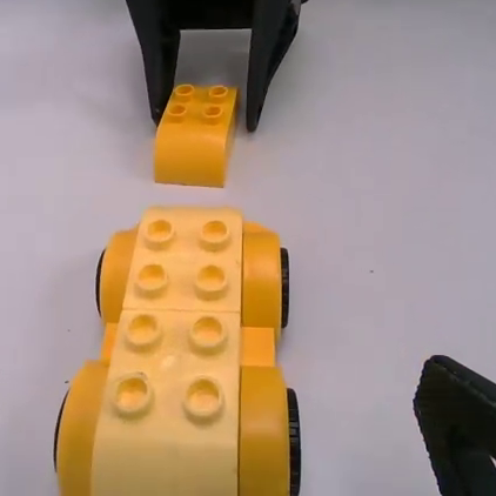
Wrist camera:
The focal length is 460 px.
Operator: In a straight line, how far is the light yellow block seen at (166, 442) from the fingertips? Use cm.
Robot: About 1.7 centimetres.
